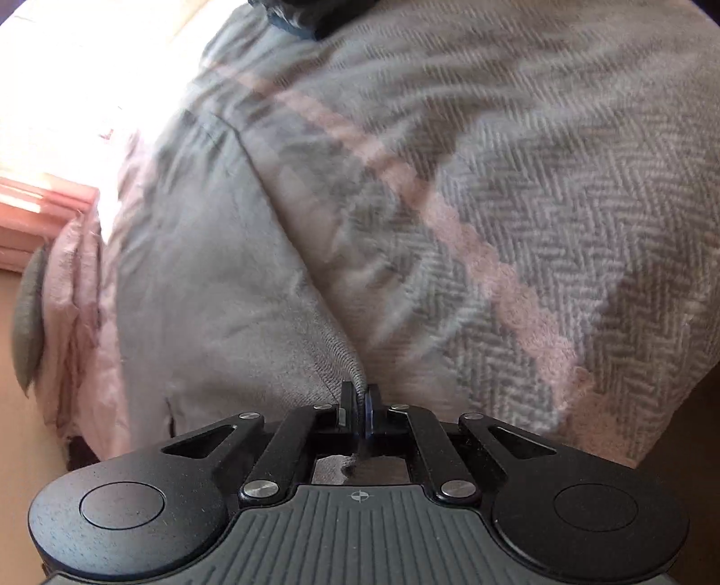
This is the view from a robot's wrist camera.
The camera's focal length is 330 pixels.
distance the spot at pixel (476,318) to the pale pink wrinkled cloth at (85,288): 942 millimetres
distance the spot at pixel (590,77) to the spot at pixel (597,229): 135 millimetres
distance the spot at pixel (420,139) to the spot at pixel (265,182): 180 millimetres
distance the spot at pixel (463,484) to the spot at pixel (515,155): 224 millimetres
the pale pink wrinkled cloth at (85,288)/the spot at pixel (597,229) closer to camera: the spot at pixel (597,229)
